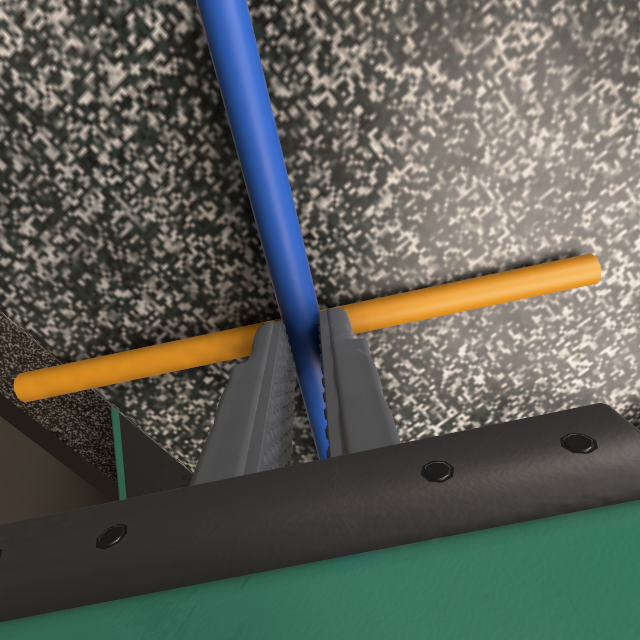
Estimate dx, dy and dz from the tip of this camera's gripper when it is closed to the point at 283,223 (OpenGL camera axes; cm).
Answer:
(-0.8, 4.4, 2.2)

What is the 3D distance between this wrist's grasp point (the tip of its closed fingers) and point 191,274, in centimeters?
6.0

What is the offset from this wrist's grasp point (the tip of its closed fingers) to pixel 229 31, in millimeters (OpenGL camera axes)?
(-23, 101, 43)

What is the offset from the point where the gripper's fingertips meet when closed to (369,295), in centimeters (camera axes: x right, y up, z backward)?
(2.8, 2.0, -1.7)

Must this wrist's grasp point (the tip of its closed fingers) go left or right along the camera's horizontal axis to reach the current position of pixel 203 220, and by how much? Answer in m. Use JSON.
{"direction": "left", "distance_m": 0.044}

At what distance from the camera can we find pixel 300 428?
0.739ft

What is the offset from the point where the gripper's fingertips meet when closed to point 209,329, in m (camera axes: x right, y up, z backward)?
(-0.045, 0.005, -0.020)

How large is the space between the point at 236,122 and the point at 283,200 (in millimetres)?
30

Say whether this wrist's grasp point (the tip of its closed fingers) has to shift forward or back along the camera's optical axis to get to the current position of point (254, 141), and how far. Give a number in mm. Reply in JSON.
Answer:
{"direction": "back", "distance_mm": 32}

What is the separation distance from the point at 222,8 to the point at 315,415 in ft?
0.49

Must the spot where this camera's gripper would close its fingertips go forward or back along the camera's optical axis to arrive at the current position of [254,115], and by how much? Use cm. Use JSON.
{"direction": "back", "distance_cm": 3.5}

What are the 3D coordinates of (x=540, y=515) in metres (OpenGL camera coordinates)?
(0.028, -0.024, -0.056)

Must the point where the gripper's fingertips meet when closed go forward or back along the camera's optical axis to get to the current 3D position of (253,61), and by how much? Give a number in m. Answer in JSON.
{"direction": "back", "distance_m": 0.038}

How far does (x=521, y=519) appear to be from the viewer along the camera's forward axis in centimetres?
5.6

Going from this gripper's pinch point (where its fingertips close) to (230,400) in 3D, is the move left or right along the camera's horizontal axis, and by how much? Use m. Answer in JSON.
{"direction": "left", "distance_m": 0.019}

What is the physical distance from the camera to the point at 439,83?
174 mm

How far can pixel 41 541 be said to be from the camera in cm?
7.1

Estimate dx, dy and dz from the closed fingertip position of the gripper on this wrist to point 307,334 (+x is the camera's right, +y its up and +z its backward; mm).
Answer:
(0, 3, 8)

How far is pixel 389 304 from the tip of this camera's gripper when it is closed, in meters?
0.04
